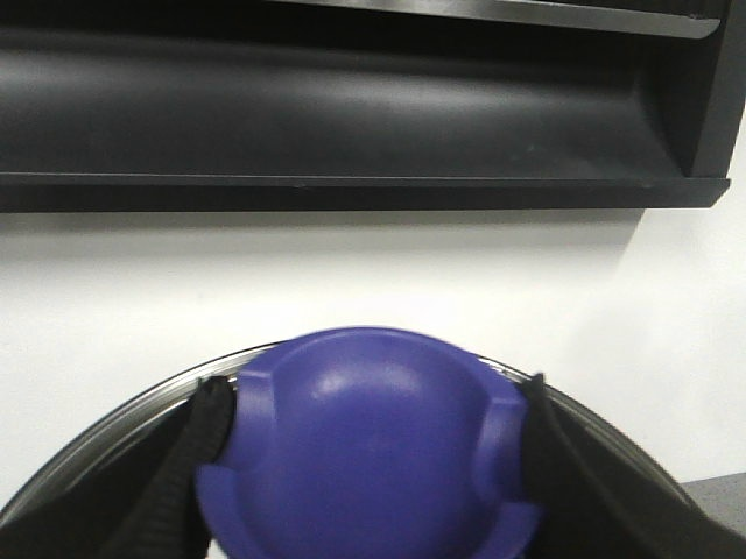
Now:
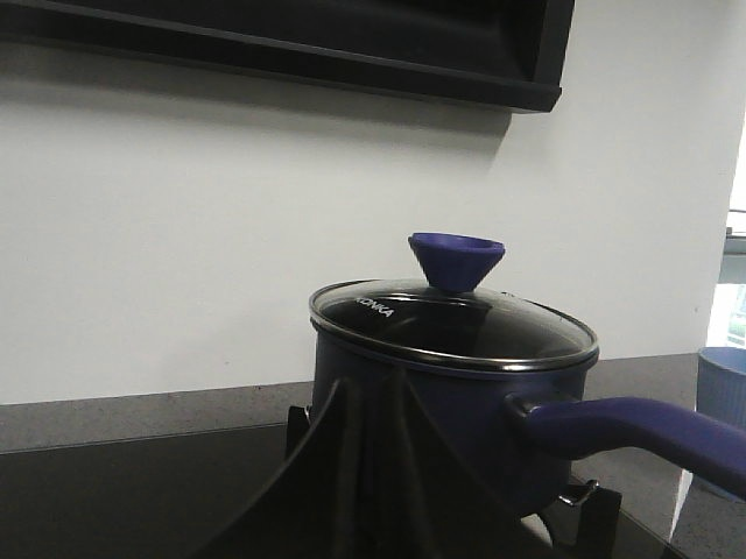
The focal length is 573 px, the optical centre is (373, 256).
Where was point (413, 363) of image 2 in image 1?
out of view
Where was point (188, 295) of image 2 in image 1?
hidden
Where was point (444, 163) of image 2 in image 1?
[558, 266]
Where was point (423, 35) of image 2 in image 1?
[536, 121]
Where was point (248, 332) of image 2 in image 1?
hidden
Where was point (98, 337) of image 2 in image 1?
hidden
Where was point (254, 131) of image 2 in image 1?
[316, 257]
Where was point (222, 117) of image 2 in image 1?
[276, 246]
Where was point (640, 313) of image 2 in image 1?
out of view
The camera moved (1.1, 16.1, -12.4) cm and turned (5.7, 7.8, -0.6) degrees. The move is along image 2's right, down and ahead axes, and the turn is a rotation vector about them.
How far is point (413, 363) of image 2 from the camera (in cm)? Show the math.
In image 1: out of view, so can't triangulate
Depth ≈ 27.2 cm
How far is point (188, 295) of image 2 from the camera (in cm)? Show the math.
In image 1: hidden, so can't triangulate
Depth ≈ 54.2 cm
